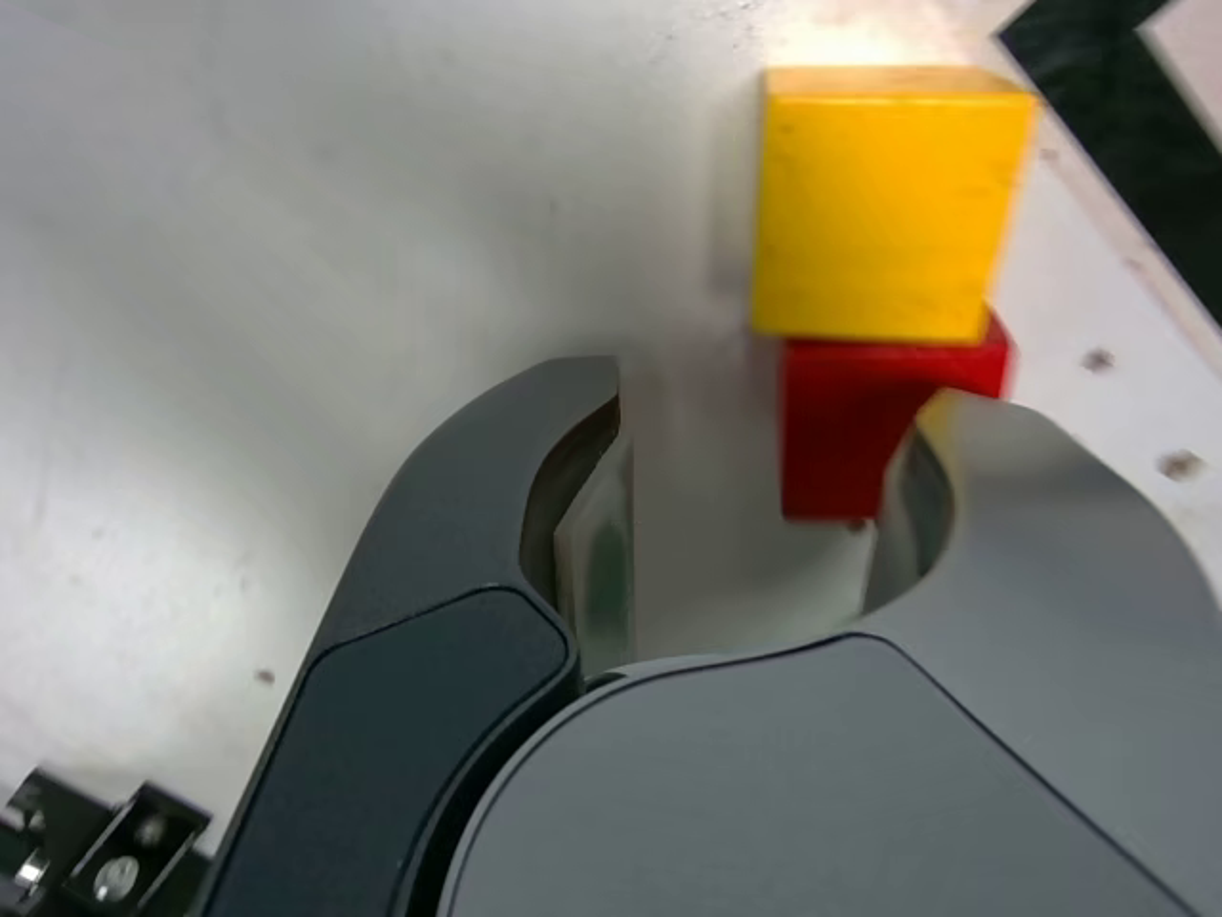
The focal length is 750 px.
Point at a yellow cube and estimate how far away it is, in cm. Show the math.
Pixel: (888, 167)
Edge pixels: (761, 195), (1009, 208)
Span in the image = √((1009 - 761)² + (208 - 195)²) = 248 px
True span ≈ 4.1 cm
Distance = focal length × true span / span in the image = 750 × 4.1 / 248 = 12.4 cm
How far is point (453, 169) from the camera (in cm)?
16.9
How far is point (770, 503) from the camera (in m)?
0.20
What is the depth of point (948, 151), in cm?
11.9
